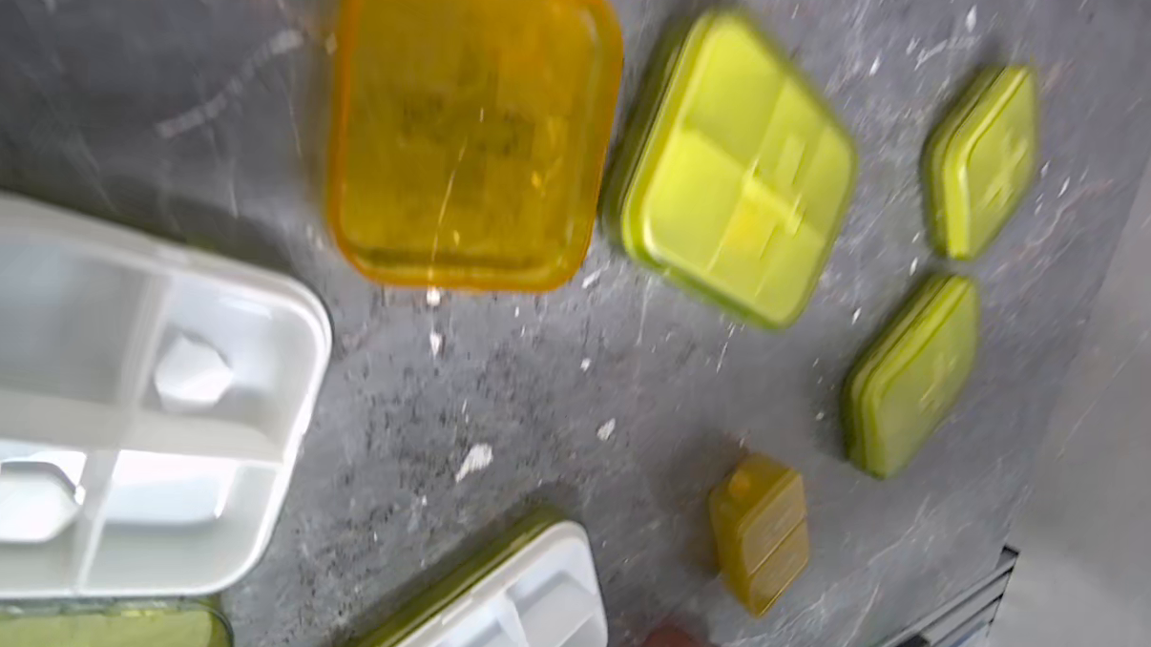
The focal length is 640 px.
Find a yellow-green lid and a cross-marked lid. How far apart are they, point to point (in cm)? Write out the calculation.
Yellow-green lid: pixel (914, 368), depth ≈ 30.8 cm
Cross-marked lid: pixel (736, 165), depth ≈ 18.6 cm
Gap across the image ≈ 13.4 cm
Depth gap = 30.8 - 18.6 = 12.2 cm
Total distance = √(gap across the image² + depth gap²) = √(13.4² + 12.2²) = 18.1 cm
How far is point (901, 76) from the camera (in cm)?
26.4
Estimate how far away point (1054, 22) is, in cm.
33.6
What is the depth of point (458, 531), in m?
0.192
